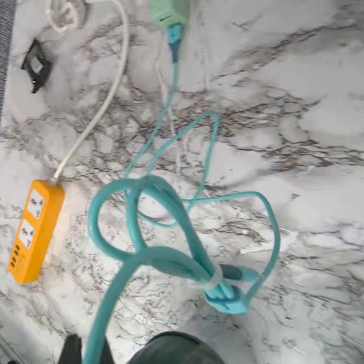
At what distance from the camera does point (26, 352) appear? 450mm
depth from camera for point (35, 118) 471mm
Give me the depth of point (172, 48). 338mm
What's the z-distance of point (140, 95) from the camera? 369mm
